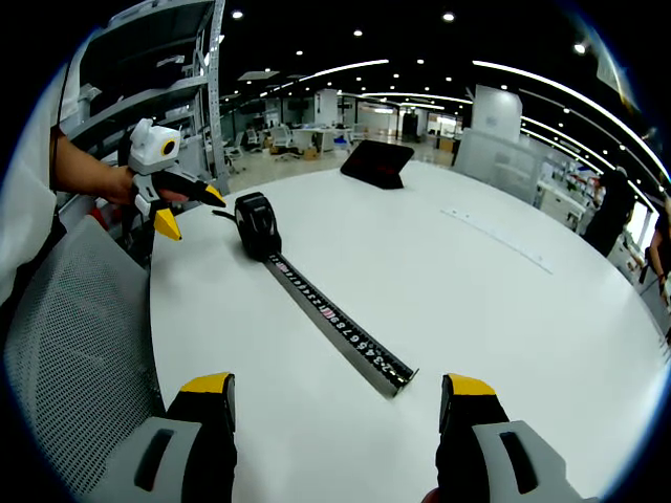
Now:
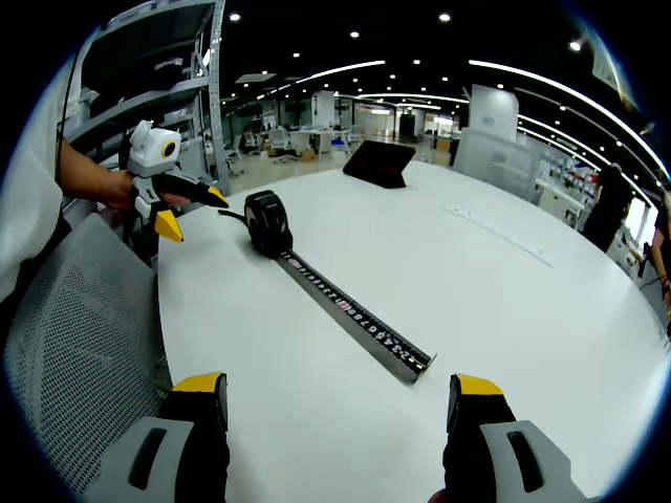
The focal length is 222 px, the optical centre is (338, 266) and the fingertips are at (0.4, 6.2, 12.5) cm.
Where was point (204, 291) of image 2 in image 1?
[198, 292]
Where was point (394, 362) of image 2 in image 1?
[375, 374]
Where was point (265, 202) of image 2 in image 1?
[253, 205]
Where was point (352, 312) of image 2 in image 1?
[335, 320]
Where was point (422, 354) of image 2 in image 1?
[405, 366]
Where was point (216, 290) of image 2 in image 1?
[206, 292]
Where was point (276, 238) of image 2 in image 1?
[264, 241]
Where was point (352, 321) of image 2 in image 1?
[334, 329]
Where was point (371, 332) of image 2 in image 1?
[353, 342]
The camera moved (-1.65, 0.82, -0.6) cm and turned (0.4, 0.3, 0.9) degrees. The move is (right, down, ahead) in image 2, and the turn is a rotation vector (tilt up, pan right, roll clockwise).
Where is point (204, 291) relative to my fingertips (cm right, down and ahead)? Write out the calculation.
In image 1: (198, 292)
Lens distortion: too large to triangulate
Depth by eye ≈ 24.9 cm
Right of the camera ≈ -17.3 cm
Down from the camera ≈ 3.3 cm
Offset = (right, down, depth) - fingertips = (-17.3, 3.3, 24.9) - (0.4, 6.2, 12.5) = (-17.7, -2.9, 12.4) cm
Would closing now pinch that exact spot? no
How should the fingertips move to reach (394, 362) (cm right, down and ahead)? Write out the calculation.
In image 1: (375, 374)
Lens distortion: too large to triangulate
Depth by eye ≈ 17.1 cm
Right of the camera ≈ 4.7 cm
Down from the camera ≈ 8.1 cm
Offset = (right, down, depth) - fingertips = (4.7, 8.1, 17.1) - (0.4, 6.2, 12.5) = (4.3, 1.9, 4.6) cm
Would closing now pinch that exact spot? no
